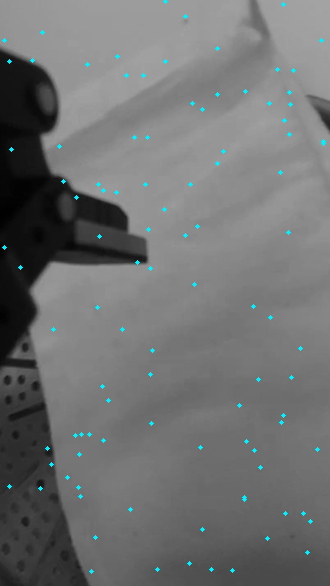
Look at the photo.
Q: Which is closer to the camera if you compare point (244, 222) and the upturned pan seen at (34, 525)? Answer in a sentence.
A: For point (244, 222) versus the upturned pan seen at (34, 525), closer to the camera is point (244, 222).
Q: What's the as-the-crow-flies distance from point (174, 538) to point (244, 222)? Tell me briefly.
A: The distance separating point (174, 538) and point (244, 222) is roughly 12.2 cm.
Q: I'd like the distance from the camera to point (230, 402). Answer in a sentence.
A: The distance from the camera to point (230, 402) comes out to 21.9 cm.
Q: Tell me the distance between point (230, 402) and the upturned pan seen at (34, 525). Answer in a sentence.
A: Taking depth into account, point (230, 402) and the upturned pan seen at (34, 525) are 12.3 cm apart.
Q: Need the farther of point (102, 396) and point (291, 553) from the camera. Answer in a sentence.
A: Of the pair point (102, 396) and point (291, 553), the one farther out is point (102, 396).
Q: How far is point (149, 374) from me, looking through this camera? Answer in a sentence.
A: Relative to the camera, point (149, 374) sits at a depth of 23.9 cm.
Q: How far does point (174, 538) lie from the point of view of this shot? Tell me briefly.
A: The depth of point (174, 538) is 20.6 cm.
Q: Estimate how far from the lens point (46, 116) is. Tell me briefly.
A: The range from the camera to point (46, 116) is 10.8 cm.
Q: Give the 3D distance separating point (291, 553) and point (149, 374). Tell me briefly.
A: The distance from point (291, 553) to point (149, 374) is 8.6 cm.
